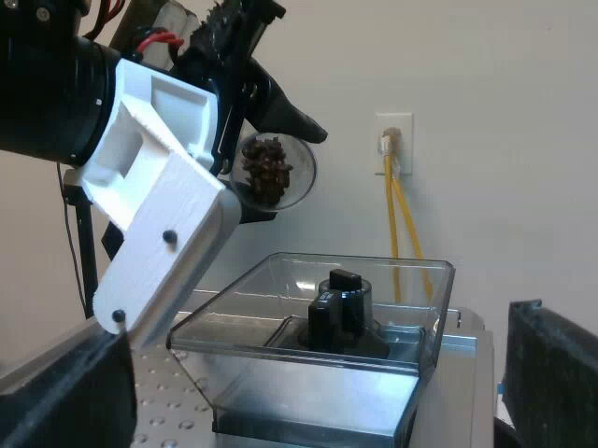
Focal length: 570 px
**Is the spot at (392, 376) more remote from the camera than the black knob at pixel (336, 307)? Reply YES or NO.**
NO

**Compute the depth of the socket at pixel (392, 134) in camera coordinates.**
It's about 113.0 centimetres away.

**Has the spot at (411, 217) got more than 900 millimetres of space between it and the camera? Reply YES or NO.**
YES

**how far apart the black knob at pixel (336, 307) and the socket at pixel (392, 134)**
Around 85.0 centimetres, point to point.

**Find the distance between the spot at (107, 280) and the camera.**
The depth is 25.1 centimetres.

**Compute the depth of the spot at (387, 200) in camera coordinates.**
Roughly 110.9 centimetres from the viewpoint.

